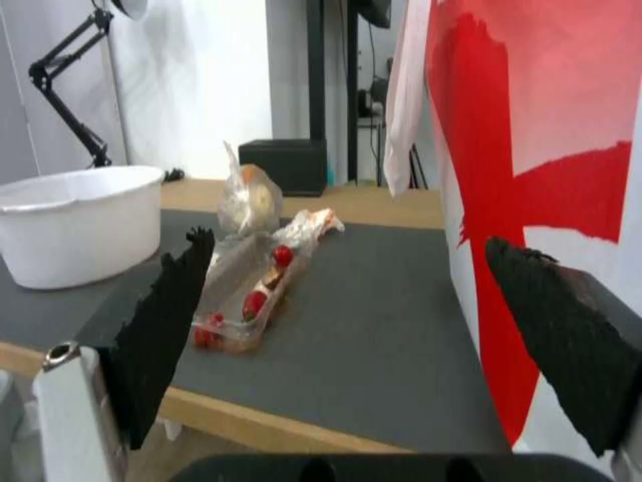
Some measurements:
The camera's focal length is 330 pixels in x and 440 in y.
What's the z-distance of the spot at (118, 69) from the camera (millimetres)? 1043 millimetres
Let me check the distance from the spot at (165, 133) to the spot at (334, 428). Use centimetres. 101.1 centimetres
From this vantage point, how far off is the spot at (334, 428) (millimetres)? 254 millimetres
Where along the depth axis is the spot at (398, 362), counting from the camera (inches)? 12.3 inches
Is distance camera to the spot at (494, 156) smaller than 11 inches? yes
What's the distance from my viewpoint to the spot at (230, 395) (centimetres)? 28.6 centimetres
